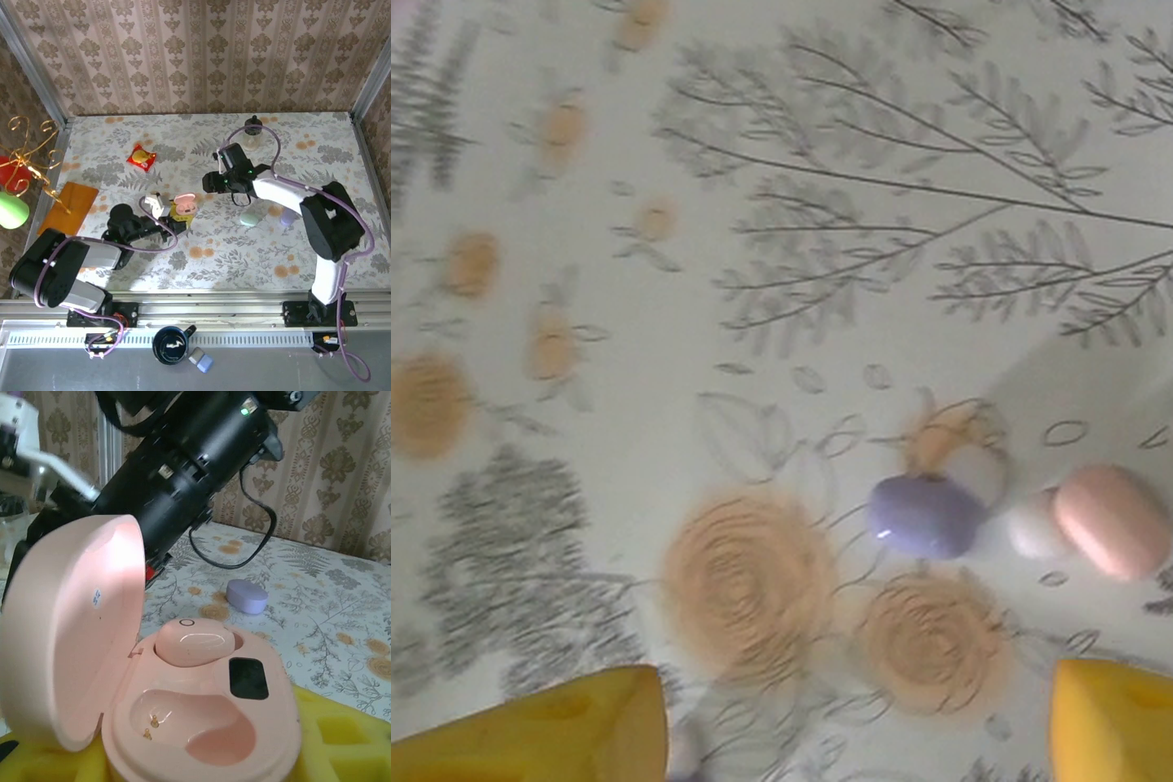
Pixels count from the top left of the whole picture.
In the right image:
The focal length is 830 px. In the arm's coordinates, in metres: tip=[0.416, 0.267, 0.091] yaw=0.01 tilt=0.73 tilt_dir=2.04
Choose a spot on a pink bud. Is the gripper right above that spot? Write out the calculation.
Pink bud: at (1113, 521)
Spot straight below the gripper: (991, 642)
Offset right in the picture ≈ 0.025 m
Offset up in the picture ≈ 0.022 m
Picture right, in the arm's axes = (cos(yaw), sin(yaw)) = (cos(0.01), sin(0.01)) = (1.000, 0.010)
Picture up, in the arm's axes = (-sin(yaw), cos(yaw)) = (-0.010, 1.000)
Move = offset right × picture right + offset up × picture up = 0.025 × (1.000, 0.010) + 0.022 × (-0.010, 1.000) = (0.025, 0.022) m
New position = tip + move = (0.416, 0.267) + (0.025, 0.022) = (0.441, 0.289) m
Distance to move = √(0.025² + 0.022²) = 0.033 m
Lined up (within 0.02 m)? 0.033 ≥ 0.02, so no
